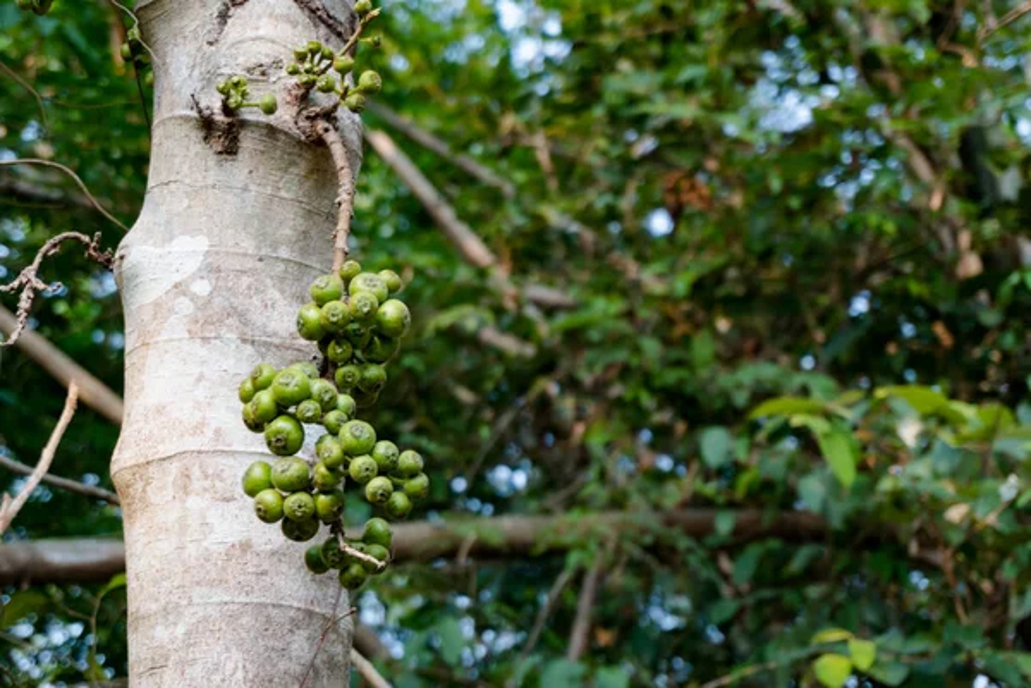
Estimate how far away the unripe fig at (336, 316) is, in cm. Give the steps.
Endpoints: (335, 300), (335, 332)
Physical size ≈ 2.9 cm
Apparent size = 332 - 300 = 32 px
Focal length ≈ 1200 px
Depth = focal length × physical size / apparent size = 1200 × 2.9 / 32 = 108.8 cm
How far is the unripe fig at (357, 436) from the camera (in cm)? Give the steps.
Endpoints: (337, 437), (376, 437)
Physical size ≈ 3.3 cm
Apparent size = 376 - 337 = 39 px
Depth = focal length × physical size / apparent size = 1200 × 3.3 / 39 = 101.5 cm
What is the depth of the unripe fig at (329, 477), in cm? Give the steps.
Endpoints: (311, 479), (344, 479)
Physical size ≈ 2.8 cm
Apparent size = 344 - 311 = 33 px
Depth = focal length × physical size / apparent size = 1200 × 2.8 / 33 = 101.8 cm
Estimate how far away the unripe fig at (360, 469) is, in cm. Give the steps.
Endpoints: (347, 469), (378, 469)
Physical size ≈ 2.7 cm
Apparent size = 378 - 347 = 31 px
Depth = focal length × physical size / apparent size = 1200 × 2.7 / 31 = 104.5 cm
